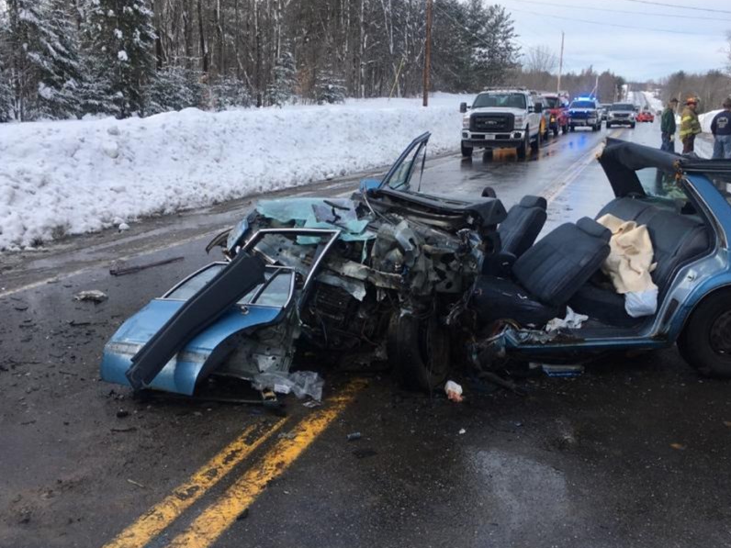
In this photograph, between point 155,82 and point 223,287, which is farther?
point 155,82

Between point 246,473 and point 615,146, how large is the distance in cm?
396

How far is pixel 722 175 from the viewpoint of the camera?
475 cm

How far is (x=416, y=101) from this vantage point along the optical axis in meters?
48.1

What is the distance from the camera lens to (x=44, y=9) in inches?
872

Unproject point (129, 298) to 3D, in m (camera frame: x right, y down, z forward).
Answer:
(-2.28, 0.24, 6.56)

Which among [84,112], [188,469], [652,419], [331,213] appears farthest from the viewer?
[84,112]

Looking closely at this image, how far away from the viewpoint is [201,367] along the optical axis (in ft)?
13.1

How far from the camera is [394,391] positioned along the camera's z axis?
4.54 meters

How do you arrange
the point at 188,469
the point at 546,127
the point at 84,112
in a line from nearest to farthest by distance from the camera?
the point at 188,469 < the point at 84,112 < the point at 546,127

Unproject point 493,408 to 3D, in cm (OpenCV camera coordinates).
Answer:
(84, 88, 432)

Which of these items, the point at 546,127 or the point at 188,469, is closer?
the point at 188,469

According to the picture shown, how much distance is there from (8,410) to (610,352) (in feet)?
13.5

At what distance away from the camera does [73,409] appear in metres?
4.22

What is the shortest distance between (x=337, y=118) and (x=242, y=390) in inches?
724

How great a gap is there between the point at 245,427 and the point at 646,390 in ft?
9.12

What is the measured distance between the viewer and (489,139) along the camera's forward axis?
23372mm

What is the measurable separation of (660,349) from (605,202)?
8058mm

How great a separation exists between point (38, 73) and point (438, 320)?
21709 mm

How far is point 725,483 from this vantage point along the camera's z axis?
11.4ft

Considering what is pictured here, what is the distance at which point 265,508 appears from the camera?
10.4 feet

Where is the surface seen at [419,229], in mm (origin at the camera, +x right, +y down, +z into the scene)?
(383, -317, 4750)

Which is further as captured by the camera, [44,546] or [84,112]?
[84,112]
